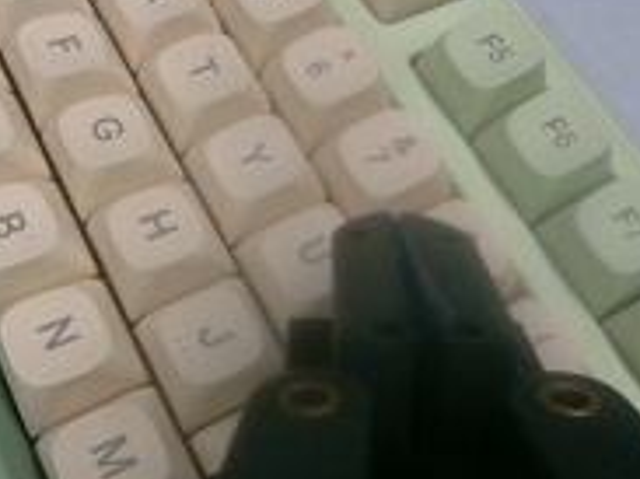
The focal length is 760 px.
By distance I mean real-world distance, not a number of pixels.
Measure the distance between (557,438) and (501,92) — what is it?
76 millimetres

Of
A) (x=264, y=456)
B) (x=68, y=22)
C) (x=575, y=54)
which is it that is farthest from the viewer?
(x=575, y=54)

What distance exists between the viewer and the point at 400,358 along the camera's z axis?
0.260 ft

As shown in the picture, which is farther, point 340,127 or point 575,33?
point 575,33

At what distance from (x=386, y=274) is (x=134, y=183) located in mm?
48

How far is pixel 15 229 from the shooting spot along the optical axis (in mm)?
111

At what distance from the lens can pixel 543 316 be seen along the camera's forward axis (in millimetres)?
108

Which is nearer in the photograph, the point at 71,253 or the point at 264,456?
the point at 264,456

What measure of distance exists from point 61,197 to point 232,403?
1.70 inches

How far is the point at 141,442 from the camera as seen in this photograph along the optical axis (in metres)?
0.099

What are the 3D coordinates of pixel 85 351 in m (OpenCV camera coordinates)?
(-0.032, 0.015, 0.104)

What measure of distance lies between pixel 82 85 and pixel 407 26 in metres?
0.060

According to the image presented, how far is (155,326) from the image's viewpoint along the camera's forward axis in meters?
0.108

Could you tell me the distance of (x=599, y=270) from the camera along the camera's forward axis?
116 millimetres

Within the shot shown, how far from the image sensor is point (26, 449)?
10.2cm

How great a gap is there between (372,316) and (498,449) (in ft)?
0.062

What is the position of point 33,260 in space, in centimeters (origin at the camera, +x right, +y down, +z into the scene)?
(-4.1, 0.3, 10.9)

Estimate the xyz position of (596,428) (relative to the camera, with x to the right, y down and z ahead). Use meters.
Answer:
(0.025, 0.017, 0.068)

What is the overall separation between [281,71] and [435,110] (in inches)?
1.10

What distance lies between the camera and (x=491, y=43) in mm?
132

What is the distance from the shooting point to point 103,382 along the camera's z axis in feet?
0.337

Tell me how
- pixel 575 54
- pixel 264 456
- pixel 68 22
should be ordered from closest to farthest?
pixel 264 456 → pixel 68 22 → pixel 575 54
